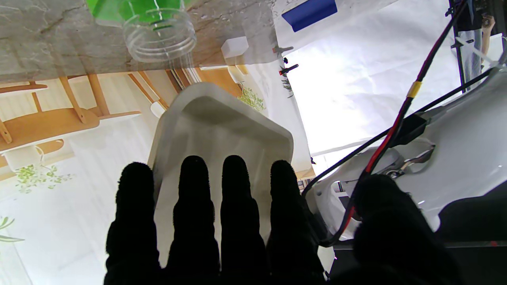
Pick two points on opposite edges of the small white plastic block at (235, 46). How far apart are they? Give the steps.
Actual size: about 7.5 cm
Edges: (221, 50), (248, 44)
Apparent size = sqrt((248 - 221)^2 + (50 - 44)^2) = 28 px
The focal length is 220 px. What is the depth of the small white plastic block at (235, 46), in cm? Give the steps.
Distance from the camera = focal length * actual size / apparent size = 220 * 7.5 / 28 = 58.9 cm
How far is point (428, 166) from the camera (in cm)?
22.0
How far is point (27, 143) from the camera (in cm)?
38.4
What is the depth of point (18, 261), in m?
0.324
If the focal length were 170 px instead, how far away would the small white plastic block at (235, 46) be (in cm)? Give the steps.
Distance from the camera = focal length * actual size / apparent size = 170 * 7.5 / 28 = 45.5 cm
